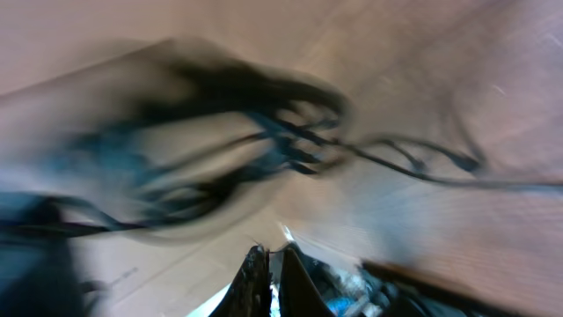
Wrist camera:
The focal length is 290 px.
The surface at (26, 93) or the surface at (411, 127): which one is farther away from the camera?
The surface at (26, 93).

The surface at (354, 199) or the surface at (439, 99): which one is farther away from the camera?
The surface at (354, 199).

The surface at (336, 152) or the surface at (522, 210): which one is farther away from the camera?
The surface at (336, 152).

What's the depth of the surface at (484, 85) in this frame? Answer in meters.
About 0.212 meters.

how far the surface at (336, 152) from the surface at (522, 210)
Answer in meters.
About 0.233 meters.

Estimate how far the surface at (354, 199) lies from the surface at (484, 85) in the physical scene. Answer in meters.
About 0.278 meters.

